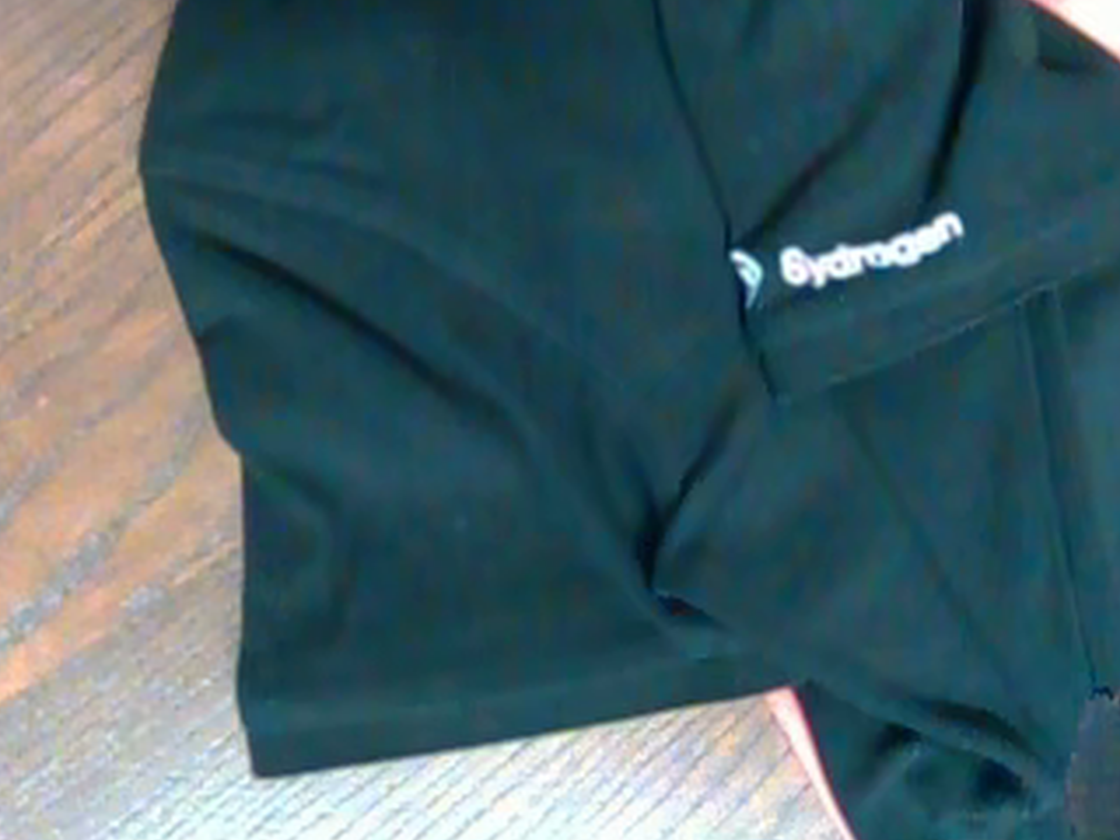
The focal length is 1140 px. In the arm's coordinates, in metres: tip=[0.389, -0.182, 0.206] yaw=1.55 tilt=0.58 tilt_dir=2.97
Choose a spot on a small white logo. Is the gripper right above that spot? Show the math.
Small white logo: pixel (855, 257)
Where the gripper would land: (424, 617)
Error right in the picture ≈ 0.112 m
Error up in the picture ≈ 0.095 m
Picture right, in the arm's axes = (cos(yaw), sin(yaw)) = (cos(1.55), sin(1.55)) = (0.021, 1.000)
Picture up, in the arm's axes = (-sin(yaw), cos(yaw)) = (-1.000, 0.021)
Move = error right × picture right + error up × picture up = 0.112 × (0.021, 1.000) + 0.095 × (-1.000, 0.021) = (-0.093, 0.114) m
Goal = tip + move = (0.389, -0.182) + (-0.093, 0.114) = (0.296, -0.068) m
Length of the move = √((-0.093)² + 0.114²) = 0.147 m
Lined up (within 0.02 m)? 0.147 ≥ 0.02, so no
